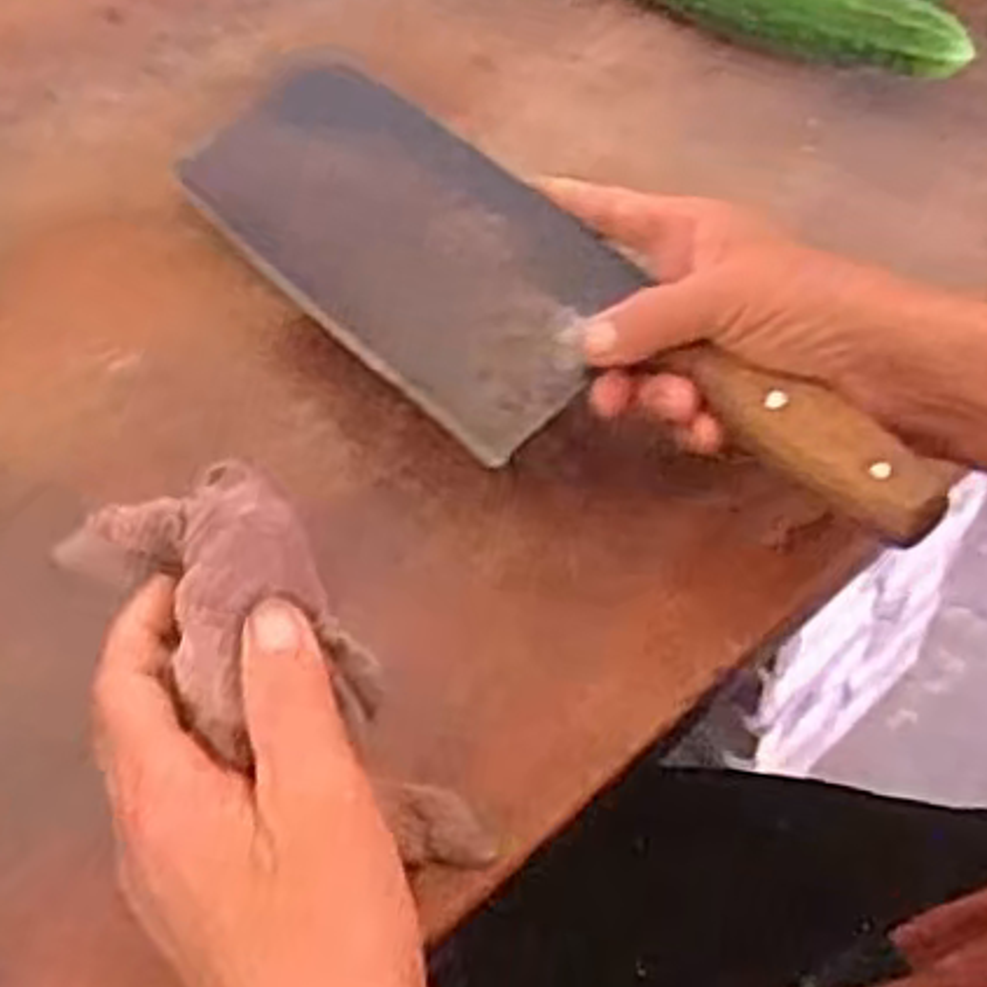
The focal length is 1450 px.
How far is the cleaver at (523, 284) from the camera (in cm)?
52.4
